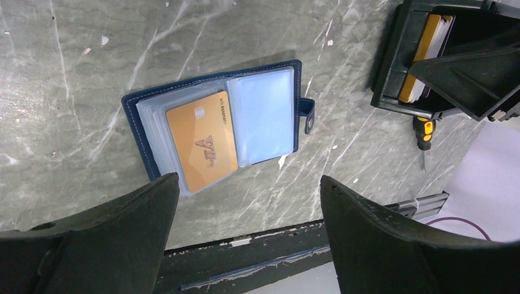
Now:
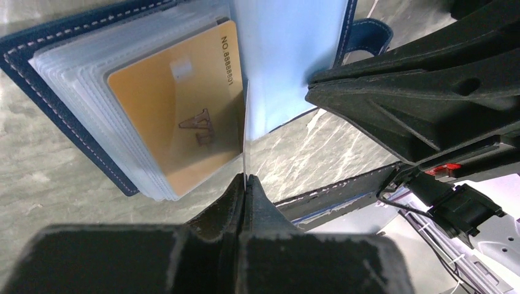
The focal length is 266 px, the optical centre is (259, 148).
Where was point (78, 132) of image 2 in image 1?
[144, 144]
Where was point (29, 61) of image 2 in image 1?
[136, 104]
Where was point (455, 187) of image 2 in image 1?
hidden
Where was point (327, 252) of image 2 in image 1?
on the gripper
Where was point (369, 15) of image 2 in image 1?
[306, 92]
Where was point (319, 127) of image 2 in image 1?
[287, 164]
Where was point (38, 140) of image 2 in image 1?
[121, 149]
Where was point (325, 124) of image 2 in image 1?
[291, 163]
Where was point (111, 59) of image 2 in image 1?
[172, 103]
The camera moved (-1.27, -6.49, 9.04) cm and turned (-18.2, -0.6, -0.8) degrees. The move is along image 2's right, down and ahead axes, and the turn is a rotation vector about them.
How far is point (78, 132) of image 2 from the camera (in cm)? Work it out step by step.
Same point in image 1: (144, 144)
Lens distortion: small
Without the rotation = (144, 144) rotated by (18.2, 0.6, 0.8) degrees = (141, 55)
Parallax in y = 55 − 132 = -77 px
Pixels from centre = 55 − 148 = -93 px
Depth = (focal length × move down − pixels from centre × move ahead) / parallax = (266 × (-6.49) − (-93) × 9.04) / (-77) = (-1726.34 − (-840.72)) / (-77) = -885.62 / (-77) = 11.5 cm
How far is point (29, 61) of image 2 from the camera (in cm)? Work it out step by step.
Same point in image 1: (136, 104)
Lens distortion: small
Without the rotation = (136, 104) rotated by (18.2, 0.6, 0.8) degrees = (127, 7)
Parallax in x = 127 − 29 = 98 px
Pixels from centre = 127 − 259 = -132 px
Depth = (focal length × move right − pixels from centre × move ahead) / parallax = (266 × (-1.27) − (-132) × 9.04) / 98 = (-337.82 − (-1193.28)) / 98 = 855.46 / 98 = 8.7 cm
